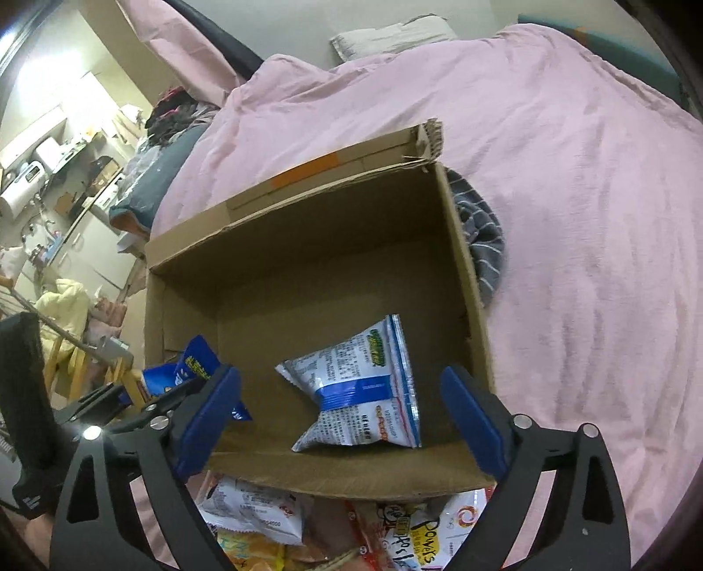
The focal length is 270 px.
**Estimate depth: the spot at pixel (472, 291). [cm] Tell me briefly.**
Roughly 11.9 centimeters from the viewpoint.

**Estimate depth: the spot at pixel (290, 87). [cm] Tell me briefly.**
Roughly 69.0 centimeters from the viewpoint.

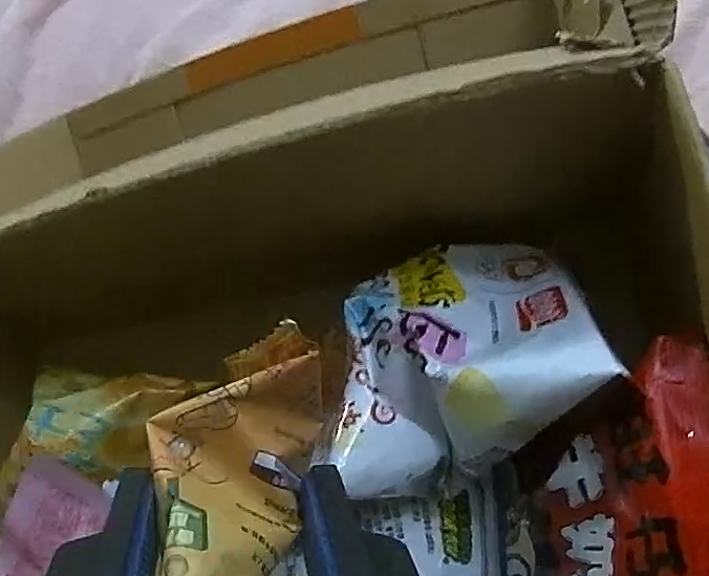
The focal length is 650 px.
**Estimate depth: the spot at pixel (102, 439). [cm] Tell me briefly.**
Roughly 21.0 centimeters from the viewpoint.

**Estimate depth: the spot at pixel (107, 67). [cm] Tell me briefly.**
Roughly 50.2 centimeters from the viewpoint.

